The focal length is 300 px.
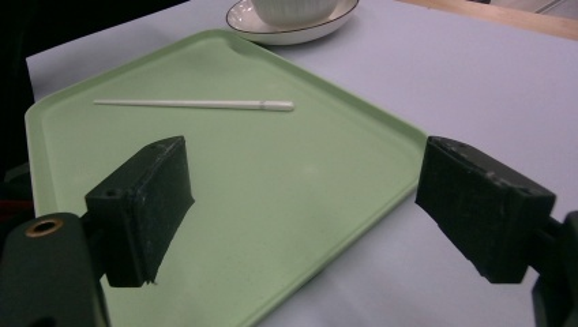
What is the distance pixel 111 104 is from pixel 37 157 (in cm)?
9.6

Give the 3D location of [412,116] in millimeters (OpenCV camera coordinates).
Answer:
(107, -40, 254)

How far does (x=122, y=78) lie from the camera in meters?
0.390

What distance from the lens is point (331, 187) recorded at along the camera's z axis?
211 millimetres

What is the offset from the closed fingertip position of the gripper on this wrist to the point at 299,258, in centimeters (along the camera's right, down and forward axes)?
(-0.2, 5.1, 6.6)

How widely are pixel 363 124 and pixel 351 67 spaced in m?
0.104

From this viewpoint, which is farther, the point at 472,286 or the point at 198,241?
the point at 198,241

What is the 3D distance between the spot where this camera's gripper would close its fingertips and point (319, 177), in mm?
108

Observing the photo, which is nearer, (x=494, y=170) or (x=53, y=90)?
(x=494, y=170)

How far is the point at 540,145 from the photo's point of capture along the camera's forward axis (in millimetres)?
210

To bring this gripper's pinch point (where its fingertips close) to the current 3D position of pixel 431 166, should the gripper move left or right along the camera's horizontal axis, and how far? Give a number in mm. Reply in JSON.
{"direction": "right", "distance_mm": 39}

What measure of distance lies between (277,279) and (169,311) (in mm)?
64

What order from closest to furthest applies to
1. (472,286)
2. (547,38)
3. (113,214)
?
(113,214), (472,286), (547,38)

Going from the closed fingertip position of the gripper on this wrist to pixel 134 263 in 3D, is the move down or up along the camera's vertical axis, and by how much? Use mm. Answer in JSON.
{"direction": "down", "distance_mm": 18}

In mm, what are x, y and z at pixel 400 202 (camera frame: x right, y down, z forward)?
(71, 25, 188)

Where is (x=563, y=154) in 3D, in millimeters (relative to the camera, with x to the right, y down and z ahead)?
(188, -6, 201)

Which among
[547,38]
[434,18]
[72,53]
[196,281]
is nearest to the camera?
[196,281]

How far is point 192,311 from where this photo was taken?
6.54 inches

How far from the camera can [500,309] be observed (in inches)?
5.65

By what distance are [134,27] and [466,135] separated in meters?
0.572

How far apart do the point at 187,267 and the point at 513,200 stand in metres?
0.174

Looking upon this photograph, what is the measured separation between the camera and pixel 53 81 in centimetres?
42.7

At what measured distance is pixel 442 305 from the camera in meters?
0.149

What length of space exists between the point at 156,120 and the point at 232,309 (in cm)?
22.0

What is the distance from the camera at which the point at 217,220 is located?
0.208m

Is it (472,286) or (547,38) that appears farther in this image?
(547,38)

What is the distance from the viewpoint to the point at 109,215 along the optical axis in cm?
6.8
